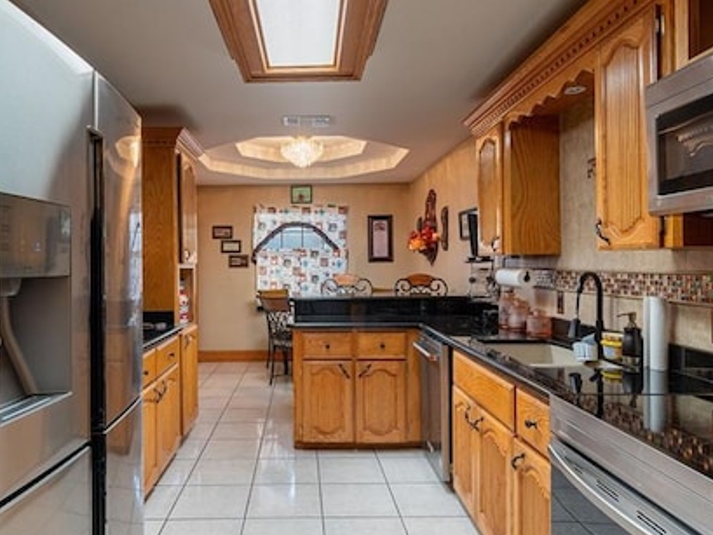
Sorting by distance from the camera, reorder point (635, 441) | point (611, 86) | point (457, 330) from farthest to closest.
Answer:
point (457, 330) > point (611, 86) > point (635, 441)

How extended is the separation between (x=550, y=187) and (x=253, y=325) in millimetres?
4889

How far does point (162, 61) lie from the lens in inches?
103

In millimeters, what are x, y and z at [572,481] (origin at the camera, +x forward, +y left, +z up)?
(1596, -593, -597)

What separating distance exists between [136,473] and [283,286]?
5608mm

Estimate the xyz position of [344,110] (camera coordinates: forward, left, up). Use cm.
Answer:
(365, 10, 105)

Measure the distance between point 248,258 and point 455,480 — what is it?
4.76m

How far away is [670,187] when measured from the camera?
5.34 ft

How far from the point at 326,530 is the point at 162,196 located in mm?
2429

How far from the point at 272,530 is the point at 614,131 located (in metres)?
2.30

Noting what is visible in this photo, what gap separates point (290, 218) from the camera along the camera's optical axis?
23.8ft

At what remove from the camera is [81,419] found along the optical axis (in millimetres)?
1249

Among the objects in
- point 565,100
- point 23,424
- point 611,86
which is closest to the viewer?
point 23,424

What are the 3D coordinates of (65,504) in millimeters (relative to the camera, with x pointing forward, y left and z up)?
(1180, 663, -538)

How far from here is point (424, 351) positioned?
3527 mm

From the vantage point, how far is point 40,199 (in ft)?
3.45

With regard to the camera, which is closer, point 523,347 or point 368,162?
point 523,347

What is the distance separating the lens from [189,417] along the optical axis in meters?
4.04

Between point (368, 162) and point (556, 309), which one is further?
point (368, 162)

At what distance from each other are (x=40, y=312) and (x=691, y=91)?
1700 mm

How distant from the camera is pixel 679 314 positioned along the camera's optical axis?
2.13 m

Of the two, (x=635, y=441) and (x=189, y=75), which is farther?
(x=189, y=75)

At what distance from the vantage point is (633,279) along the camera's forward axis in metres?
2.43
